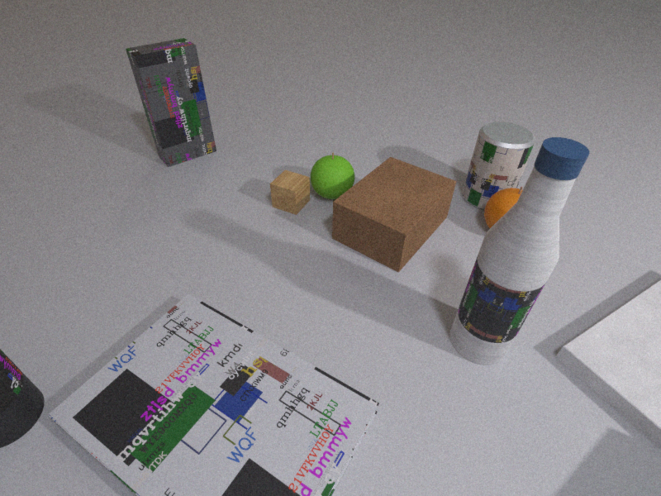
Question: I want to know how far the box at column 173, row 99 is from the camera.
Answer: approx. 626 mm

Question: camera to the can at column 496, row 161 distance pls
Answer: approx. 549 mm

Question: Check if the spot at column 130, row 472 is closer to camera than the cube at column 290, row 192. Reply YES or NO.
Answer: YES

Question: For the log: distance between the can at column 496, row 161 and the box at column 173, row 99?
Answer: approx. 488 mm

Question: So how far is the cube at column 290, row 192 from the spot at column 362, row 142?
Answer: approx. 249 mm

